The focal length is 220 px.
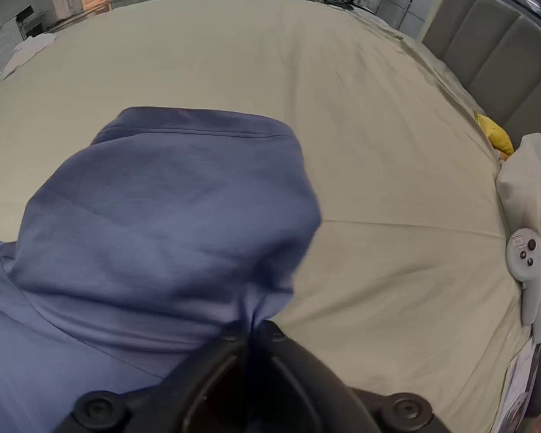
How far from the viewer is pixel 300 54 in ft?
0.548

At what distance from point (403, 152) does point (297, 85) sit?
0.097m

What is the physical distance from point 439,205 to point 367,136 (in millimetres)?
78

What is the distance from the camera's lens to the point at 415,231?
0.407 feet

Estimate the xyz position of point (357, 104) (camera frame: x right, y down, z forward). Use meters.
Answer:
(0.071, -0.092, 0.153)

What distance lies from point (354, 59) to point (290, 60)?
0.284 ft

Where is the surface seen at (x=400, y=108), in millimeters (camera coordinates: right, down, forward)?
(125, -104, 167)

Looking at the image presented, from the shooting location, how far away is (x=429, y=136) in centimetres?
16.3

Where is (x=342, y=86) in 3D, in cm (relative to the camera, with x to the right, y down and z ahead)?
(6.3, -11.1, 15.8)

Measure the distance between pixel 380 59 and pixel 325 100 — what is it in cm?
15.9

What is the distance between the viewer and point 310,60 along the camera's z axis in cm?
16.6

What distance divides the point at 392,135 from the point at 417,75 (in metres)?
0.187

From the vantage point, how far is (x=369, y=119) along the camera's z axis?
0.148 meters

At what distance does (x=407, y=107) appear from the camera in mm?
171

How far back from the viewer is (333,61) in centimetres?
17.4

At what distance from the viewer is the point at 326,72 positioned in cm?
16.2

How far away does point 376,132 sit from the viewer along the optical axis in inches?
5.70

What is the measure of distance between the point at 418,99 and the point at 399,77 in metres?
0.038
